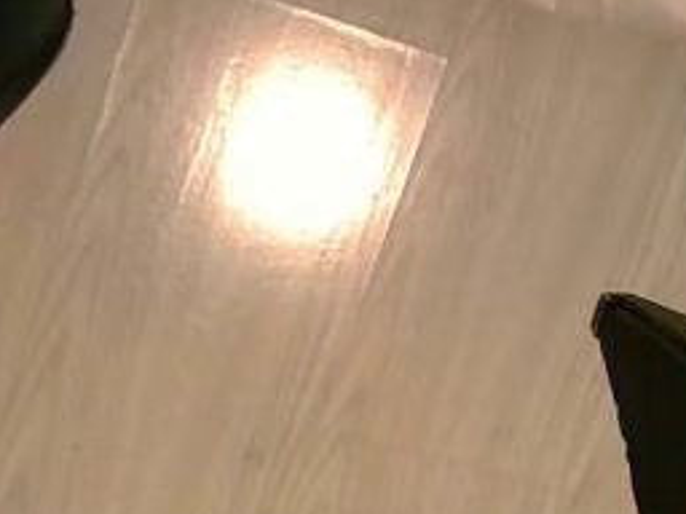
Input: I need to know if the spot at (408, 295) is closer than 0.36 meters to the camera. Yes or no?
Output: no
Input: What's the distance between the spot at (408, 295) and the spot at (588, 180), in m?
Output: 0.133 meters
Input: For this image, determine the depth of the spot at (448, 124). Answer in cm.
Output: 67.0 centimeters
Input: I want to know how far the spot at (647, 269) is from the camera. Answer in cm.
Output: 73.6 centimeters
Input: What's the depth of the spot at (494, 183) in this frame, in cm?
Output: 69.0 centimeters
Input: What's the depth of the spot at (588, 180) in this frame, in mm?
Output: 706 millimeters
